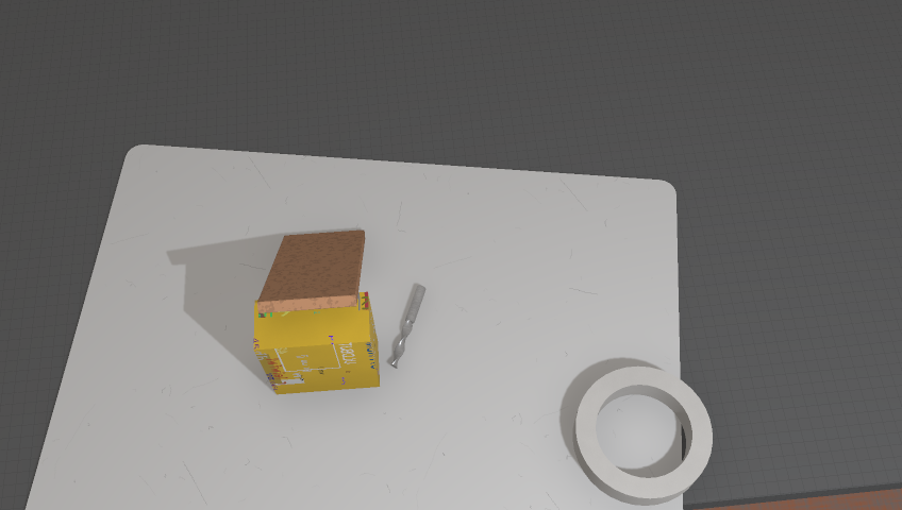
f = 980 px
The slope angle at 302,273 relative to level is 45°.
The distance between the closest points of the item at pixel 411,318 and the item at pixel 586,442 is 6.0 in.
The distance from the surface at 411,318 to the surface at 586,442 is 7.2 in.
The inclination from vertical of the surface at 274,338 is 90°.
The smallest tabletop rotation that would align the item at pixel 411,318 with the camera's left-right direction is 73°.
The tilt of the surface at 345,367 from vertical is 0°.
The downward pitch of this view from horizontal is 63°.
